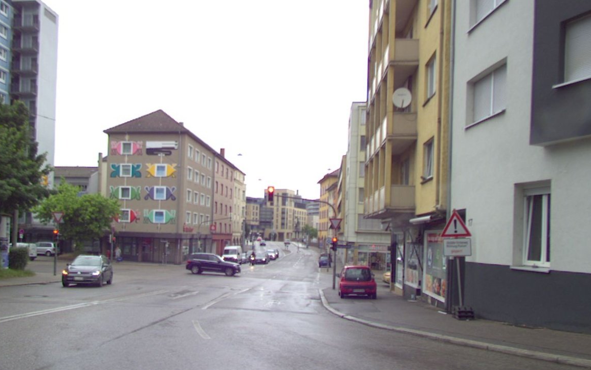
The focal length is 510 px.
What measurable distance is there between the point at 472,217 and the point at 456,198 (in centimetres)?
74

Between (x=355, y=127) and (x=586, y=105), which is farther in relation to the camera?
(x=355, y=127)

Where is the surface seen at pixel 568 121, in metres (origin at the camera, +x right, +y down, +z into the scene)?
(5.63, -1.25, 11.57)

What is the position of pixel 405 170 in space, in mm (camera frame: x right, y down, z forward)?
(5155, -608, 25338)

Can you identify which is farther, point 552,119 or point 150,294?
point 150,294

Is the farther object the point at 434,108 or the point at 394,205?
the point at 394,205

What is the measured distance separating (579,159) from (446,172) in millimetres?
5703

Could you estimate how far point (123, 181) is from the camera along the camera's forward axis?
6189 centimetres

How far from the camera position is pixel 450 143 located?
17346 mm

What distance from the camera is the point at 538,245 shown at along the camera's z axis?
43.9 feet

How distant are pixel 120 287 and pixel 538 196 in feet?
60.0

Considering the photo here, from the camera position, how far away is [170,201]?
201ft

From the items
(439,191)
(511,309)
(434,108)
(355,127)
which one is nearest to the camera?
(511,309)

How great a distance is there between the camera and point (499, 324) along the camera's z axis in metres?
13.0

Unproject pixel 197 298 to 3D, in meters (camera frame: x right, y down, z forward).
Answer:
(-3.80, 4.25, 19.19)

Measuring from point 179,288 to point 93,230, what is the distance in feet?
111

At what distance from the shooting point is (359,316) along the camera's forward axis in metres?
15.8

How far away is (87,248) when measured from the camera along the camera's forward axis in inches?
2390

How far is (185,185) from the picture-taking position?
203ft

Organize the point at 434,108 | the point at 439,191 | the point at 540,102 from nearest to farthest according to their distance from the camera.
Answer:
the point at 540,102, the point at 439,191, the point at 434,108

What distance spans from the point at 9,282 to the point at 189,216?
41385 mm

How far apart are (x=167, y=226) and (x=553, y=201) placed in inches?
2094

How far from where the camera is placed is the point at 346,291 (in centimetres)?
2278
